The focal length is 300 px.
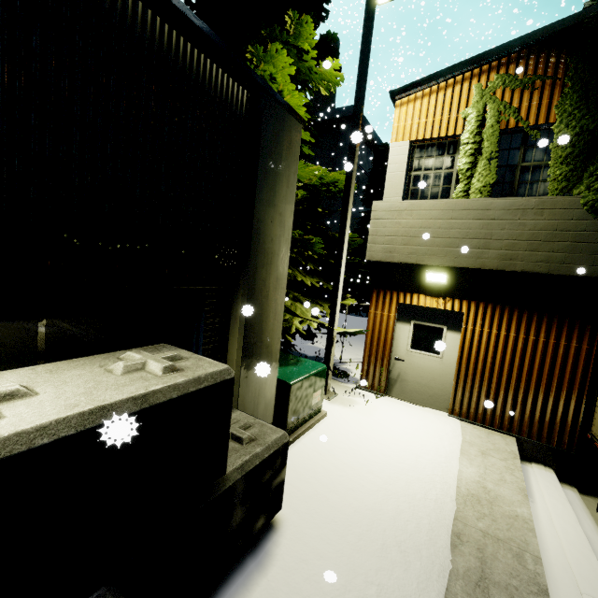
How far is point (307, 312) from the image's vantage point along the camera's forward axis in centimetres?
764

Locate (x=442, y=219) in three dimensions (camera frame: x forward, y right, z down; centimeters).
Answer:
(687, 329, -183)

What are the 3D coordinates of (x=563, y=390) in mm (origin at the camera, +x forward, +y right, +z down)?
(5992, 5309, 1826)

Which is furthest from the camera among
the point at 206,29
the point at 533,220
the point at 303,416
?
the point at 533,220

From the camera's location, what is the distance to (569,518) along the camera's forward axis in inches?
179

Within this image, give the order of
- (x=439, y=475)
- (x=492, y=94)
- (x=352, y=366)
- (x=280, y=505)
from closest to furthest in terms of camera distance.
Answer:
(x=280, y=505) < (x=439, y=475) < (x=492, y=94) < (x=352, y=366)

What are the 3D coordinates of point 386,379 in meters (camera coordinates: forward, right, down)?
(7.85, 2.29, 2.12)

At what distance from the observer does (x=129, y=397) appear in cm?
178

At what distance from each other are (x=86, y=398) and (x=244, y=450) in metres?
1.74

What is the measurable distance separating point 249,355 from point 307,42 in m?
7.59

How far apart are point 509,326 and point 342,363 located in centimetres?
506

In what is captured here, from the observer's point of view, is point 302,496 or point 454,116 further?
point 454,116

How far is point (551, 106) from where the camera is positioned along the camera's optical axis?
235 inches

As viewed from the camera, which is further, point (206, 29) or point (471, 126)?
point (471, 126)

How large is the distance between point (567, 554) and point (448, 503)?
1.49 meters

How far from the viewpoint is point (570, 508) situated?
482cm

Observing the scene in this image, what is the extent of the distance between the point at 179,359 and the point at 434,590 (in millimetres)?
3314

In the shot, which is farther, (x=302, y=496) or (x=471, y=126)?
(x=471, y=126)

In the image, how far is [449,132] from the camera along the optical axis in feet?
22.7

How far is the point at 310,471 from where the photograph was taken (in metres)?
4.42

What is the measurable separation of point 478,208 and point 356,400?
5.10 meters

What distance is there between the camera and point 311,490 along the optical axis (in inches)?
159

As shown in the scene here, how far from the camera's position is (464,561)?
3.39 meters
